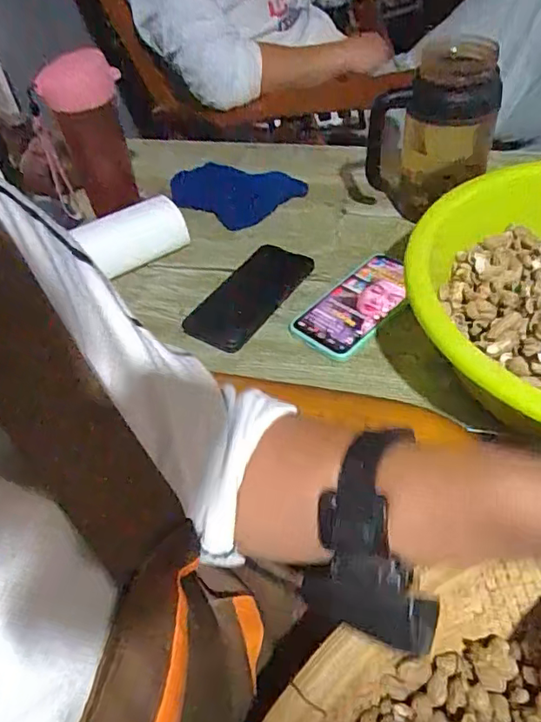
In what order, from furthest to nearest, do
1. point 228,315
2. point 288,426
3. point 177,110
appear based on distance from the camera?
point 177,110, point 228,315, point 288,426

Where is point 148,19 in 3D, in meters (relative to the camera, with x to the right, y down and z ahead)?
(-0.190, -0.531, 0.853)

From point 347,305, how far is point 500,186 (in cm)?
18.8

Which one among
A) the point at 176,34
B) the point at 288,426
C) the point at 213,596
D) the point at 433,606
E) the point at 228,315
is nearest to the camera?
the point at 433,606

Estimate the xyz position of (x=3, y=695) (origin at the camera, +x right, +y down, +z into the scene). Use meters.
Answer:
(-0.087, 0.108, 0.178)

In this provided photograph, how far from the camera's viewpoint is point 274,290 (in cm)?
62.9

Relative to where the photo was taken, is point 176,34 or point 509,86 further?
point 509,86

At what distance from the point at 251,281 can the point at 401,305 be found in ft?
0.58

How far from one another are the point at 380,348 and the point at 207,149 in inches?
20.75

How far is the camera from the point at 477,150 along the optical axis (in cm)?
70.5

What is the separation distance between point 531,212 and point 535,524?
42.9cm

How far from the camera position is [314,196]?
29.12 inches

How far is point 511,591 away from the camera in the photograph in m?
0.36

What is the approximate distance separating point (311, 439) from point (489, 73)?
1.473 feet

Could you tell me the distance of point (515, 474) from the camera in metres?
0.24

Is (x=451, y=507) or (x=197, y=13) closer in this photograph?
(x=451, y=507)

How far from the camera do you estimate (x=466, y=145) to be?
695 millimetres

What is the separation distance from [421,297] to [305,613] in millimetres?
265

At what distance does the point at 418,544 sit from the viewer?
0.875 ft

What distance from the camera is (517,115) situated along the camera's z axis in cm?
102.1

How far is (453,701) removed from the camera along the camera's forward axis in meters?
0.35

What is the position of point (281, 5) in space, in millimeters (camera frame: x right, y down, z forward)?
(19, -635, 981)

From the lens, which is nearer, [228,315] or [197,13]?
[228,315]
